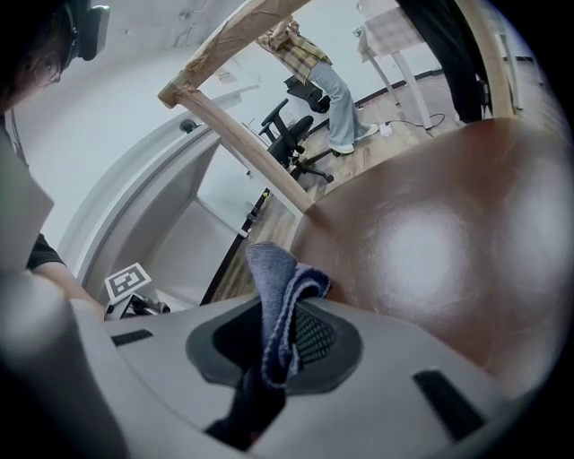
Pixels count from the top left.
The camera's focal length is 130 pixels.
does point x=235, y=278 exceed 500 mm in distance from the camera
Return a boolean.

True

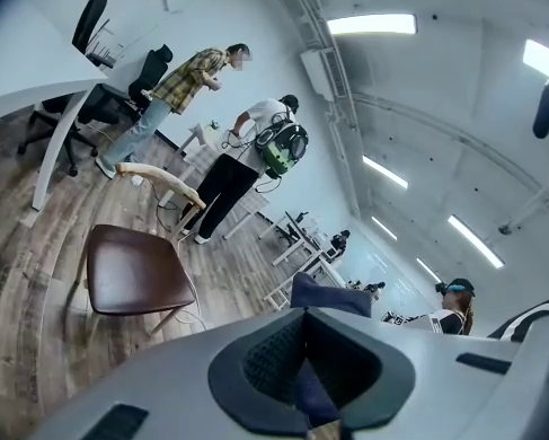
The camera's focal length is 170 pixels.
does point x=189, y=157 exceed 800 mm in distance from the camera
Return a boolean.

True

